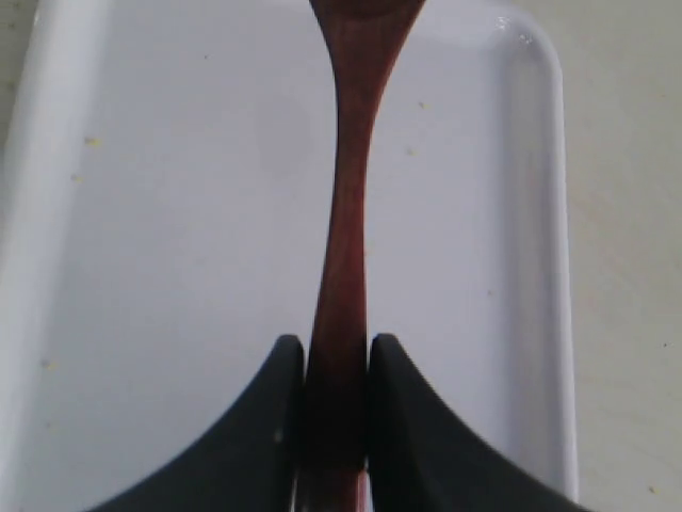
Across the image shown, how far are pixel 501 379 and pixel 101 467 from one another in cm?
13.8

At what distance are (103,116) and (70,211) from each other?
0.114ft

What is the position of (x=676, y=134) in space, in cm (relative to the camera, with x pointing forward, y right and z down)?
(24.4, 15.5, -4.5)

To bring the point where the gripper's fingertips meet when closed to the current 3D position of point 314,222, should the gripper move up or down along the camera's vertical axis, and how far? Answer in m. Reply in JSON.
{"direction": "up", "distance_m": 0.036}

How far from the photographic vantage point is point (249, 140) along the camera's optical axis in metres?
0.192

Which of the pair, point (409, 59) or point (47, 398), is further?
point (409, 59)

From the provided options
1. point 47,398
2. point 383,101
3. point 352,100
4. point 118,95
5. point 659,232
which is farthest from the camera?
point 659,232

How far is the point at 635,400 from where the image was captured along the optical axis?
0.687ft

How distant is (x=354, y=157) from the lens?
10.8 centimetres

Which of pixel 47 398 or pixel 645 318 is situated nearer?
pixel 47 398

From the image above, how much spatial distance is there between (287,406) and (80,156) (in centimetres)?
13.1

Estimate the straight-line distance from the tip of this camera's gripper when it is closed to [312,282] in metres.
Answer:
0.068

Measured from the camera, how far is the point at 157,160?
0.182 meters

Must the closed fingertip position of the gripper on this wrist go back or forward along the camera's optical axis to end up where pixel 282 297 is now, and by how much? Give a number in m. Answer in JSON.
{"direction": "forward", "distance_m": 0.062}

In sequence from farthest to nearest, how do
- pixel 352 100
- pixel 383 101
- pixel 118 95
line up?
pixel 383 101
pixel 118 95
pixel 352 100

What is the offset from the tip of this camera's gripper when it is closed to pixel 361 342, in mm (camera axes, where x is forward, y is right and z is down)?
(-21, 5, -11)

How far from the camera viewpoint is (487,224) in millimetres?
209

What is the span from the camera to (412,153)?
207 millimetres

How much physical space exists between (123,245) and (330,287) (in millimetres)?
101

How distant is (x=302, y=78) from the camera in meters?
0.202

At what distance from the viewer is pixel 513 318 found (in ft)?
0.667

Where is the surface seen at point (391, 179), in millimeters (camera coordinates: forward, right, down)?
(203, 20, -21)

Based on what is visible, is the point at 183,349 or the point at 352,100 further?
the point at 183,349

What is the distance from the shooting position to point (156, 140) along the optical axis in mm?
183

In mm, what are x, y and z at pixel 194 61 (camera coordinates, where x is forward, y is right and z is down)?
(193, -53, -63)

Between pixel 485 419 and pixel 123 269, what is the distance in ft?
0.450
